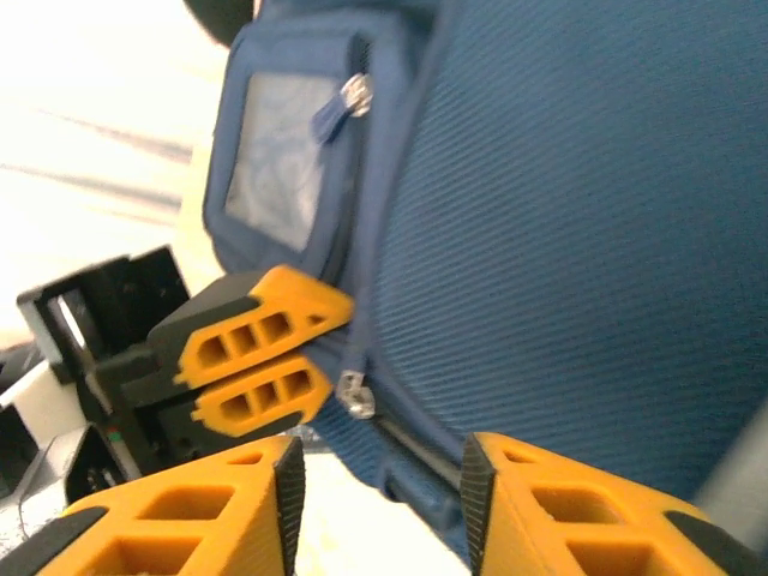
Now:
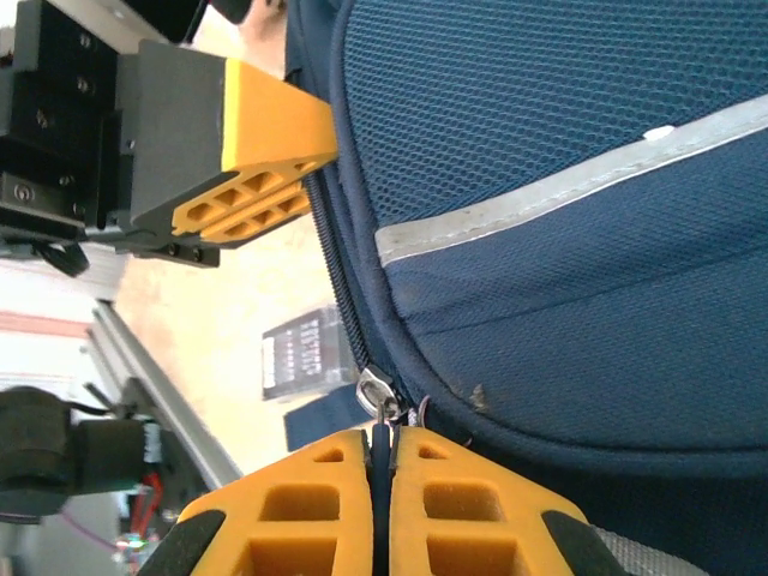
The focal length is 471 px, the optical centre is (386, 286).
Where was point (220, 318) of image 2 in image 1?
hidden
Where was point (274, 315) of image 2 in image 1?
hidden
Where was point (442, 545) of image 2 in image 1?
on the gripper
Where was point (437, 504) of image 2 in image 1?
on the gripper
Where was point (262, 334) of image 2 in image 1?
hidden
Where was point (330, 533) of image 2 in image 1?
on the gripper
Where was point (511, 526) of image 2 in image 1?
on the gripper
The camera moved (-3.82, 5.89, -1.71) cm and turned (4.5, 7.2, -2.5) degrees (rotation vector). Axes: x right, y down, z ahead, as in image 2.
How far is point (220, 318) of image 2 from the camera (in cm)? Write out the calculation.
In image 1: hidden, so can't triangulate
Depth ≈ 41.3 cm
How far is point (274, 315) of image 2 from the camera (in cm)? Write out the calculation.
In image 1: hidden, so can't triangulate
Depth ≈ 35.5 cm
